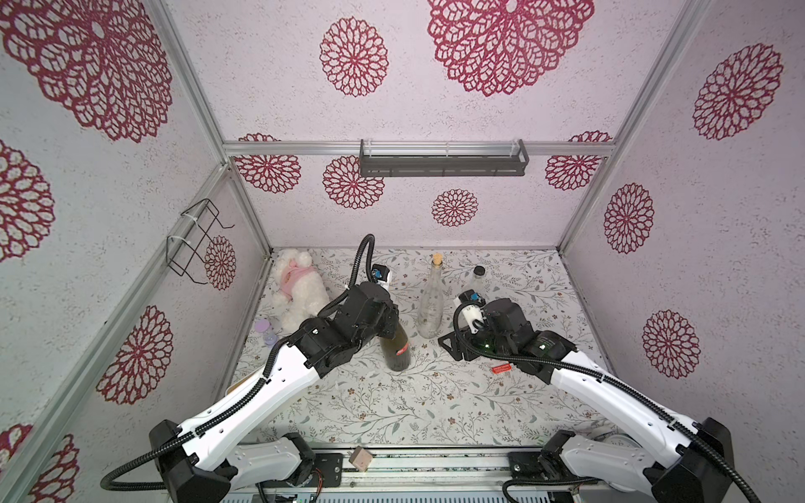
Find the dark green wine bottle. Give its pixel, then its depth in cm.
(396, 352), 80.8 cm
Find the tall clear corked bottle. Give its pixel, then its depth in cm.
(427, 326), 102.2 cm
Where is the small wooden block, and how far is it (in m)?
(362, 459), 0.754 m
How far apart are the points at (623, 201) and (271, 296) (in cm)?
117.2
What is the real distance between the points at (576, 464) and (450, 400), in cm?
32.9
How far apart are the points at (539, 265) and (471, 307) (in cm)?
63.4
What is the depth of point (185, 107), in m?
0.828
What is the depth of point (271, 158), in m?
0.988
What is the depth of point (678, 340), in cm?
76.9
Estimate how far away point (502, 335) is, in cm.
60.1
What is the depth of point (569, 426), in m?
0.823
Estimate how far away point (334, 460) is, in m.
0.775
